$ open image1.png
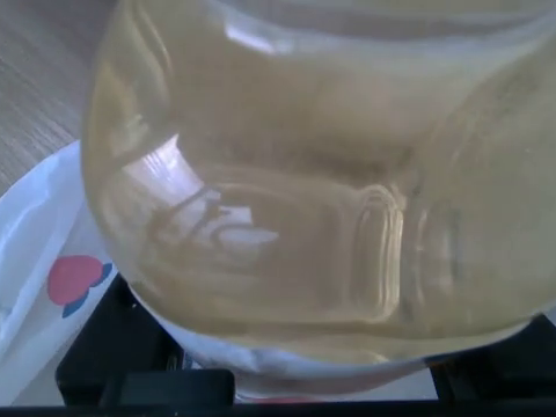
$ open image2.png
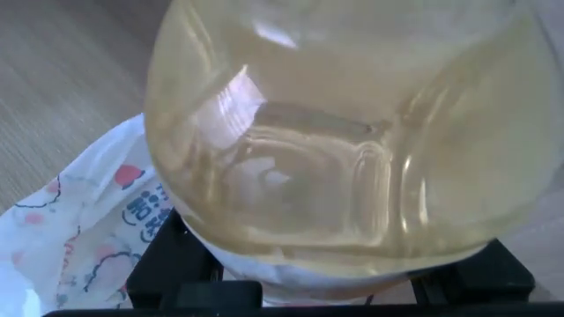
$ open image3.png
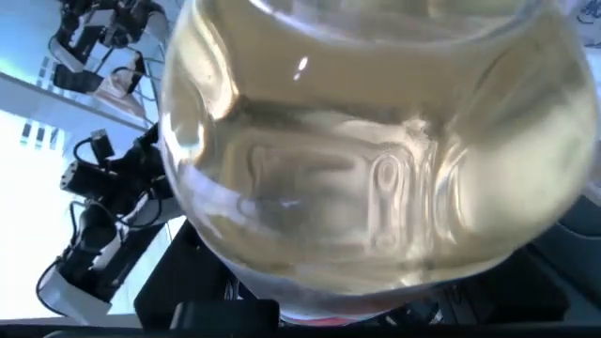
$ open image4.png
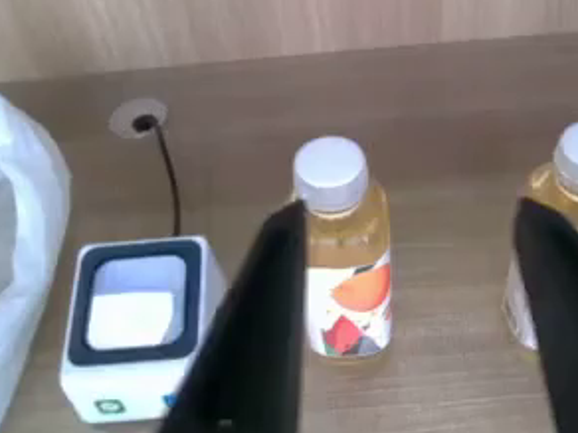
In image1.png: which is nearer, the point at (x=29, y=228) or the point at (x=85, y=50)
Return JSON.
{"estimate": "point at (x=29, y=228)"}
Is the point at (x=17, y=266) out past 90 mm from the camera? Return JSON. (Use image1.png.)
{"estimate": true}
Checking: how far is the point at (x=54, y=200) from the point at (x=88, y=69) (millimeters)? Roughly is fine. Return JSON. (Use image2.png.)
{"estimate_mm": 195}
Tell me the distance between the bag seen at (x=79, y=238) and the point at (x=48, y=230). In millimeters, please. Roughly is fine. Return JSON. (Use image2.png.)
{"estimate_mm": 26}
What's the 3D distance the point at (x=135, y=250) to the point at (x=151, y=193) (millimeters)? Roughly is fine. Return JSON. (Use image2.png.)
{"estimate_mm": 62}
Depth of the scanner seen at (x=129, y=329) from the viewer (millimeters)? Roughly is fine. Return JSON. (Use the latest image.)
{"estimate_mm": 440}
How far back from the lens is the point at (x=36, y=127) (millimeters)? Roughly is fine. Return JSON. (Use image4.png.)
{"estimate_mm": 559}
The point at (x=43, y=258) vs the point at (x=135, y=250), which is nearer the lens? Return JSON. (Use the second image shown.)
{"estimate": "point at (x=43, y=258)"}
